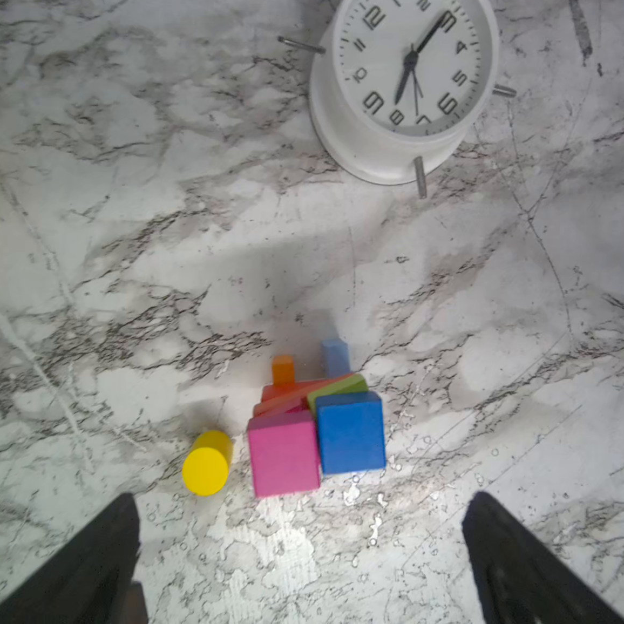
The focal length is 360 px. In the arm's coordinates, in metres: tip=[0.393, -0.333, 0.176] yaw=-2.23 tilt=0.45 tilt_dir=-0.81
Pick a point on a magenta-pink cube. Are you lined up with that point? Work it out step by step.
Magenta-pink cube: pixel (282, 436)
Spot straight below the gripper: (284, 428)
Gap right in the picture ~ -0.001 m
Gap up in the picture ~ -0.003 m
Picture right, in the arm's axes = (cos(yaw), sin(yaw)) = (cos(-2.23), sin(-2.23)) = (-0.612, -0.790)
Picture up, in the arm's axes = (-sin(yaw), cos(yaw)) = (0.790, -0.612)
Move = gap right * picture right + gap up * picture up = -0.001 * (-0.612, -0.790) + (-0.003) * (0.790, -0.612) = (-0.002, 0.003) m
Target = tip + move = (0.393, -0.333) + (-0.002, 0.003) = (0.391, -0.330) m
Length of the move = sqrt((-0.002)**2 + 0.003**2) = 0.004 m
Lined up (within 0.02 m)? 0.004 < 0.02, so yes
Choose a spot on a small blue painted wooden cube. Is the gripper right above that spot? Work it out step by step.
Small blue painted wooden cube: pixel (350, 415)
Spot straight below the gripper: (284, 428)
Gap right in the picture ~ 0.029 m
Gap up in the picture ~ 0.005 m
Picture right, in the arm's axes = (cos(yaw), sin(yaw)) = (cos(-2.23), sin(-2.23)) = (-0.612, -0.790)
Picture up, in the arm's axes = (-sin(yaw), cos(yaw)) = (0.790, -0.612)
Move = gap right * picture right + gap up * picture up = 0.029 * (-0.612, -0.790) + 0.005 * (0.790, -0.612) = (-0.014, -0.026) m
Target = tip + move = (0.393, -0.333) + (-0.014, -0.026) = (0.379, -0.359) m
Length of the move = sqrt((-0.014)**2 + (-0.026)**2) = 0.030 m
Lined up (within 0.02 m)? 0.030 >= 0.02, so no
